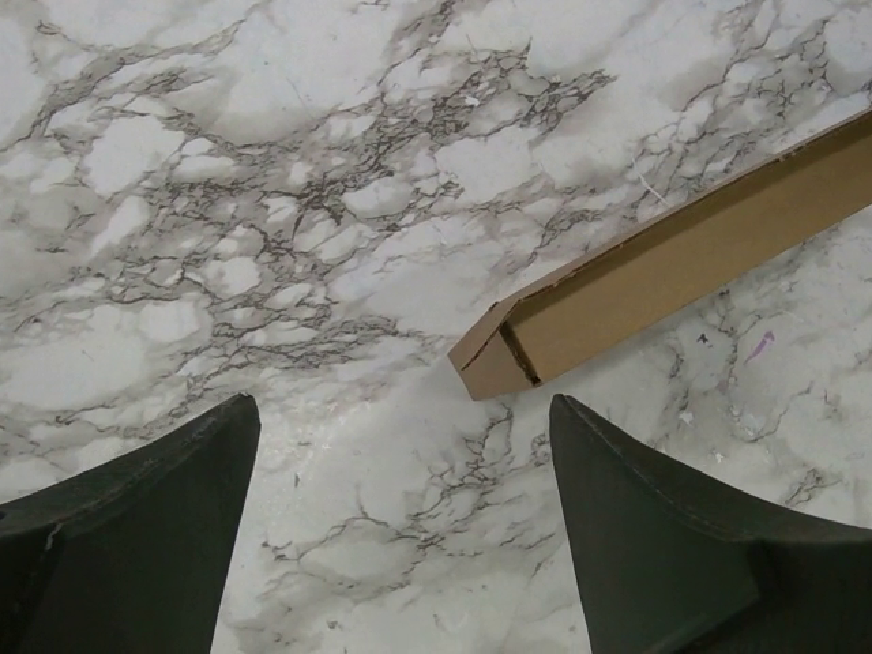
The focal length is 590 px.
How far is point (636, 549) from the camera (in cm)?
8.9
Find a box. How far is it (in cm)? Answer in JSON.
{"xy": [672, 262], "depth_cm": 20.4}
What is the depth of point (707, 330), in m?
0.338
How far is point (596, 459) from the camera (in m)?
0.109
